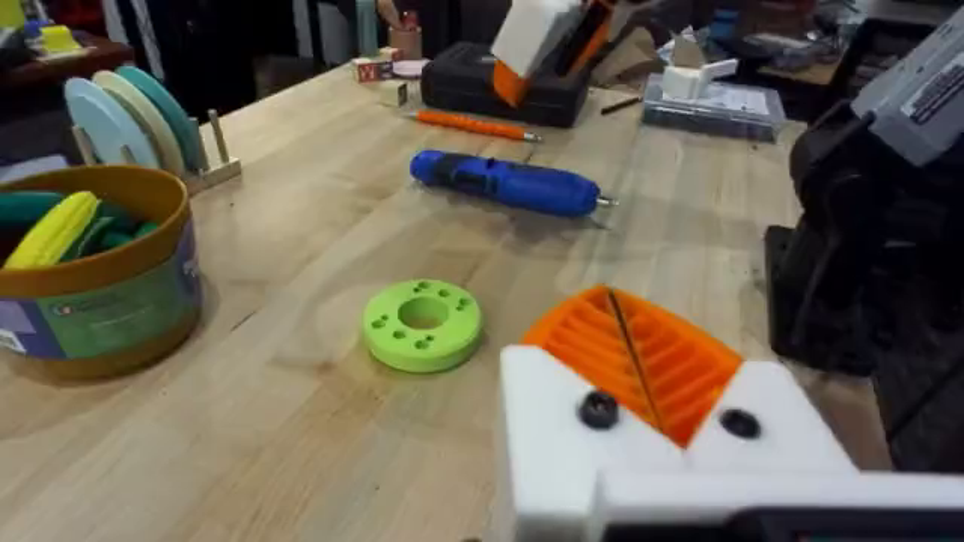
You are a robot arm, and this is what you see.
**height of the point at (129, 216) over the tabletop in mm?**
about 65 millimetres

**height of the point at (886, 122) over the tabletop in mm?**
about 173 millimetres

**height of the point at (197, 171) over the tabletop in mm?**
about 21 millimetres

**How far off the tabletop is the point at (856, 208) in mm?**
about 115 millimetres

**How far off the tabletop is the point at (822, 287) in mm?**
about 47 millimetres

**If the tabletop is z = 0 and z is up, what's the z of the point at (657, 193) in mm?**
about 0 millimetres

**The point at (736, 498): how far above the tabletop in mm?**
about 224 millimetres

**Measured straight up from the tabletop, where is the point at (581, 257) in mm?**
about 0 millimetres

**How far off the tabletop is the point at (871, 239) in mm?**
about 95 millimetres

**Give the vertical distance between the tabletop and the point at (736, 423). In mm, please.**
about 215 millimetres

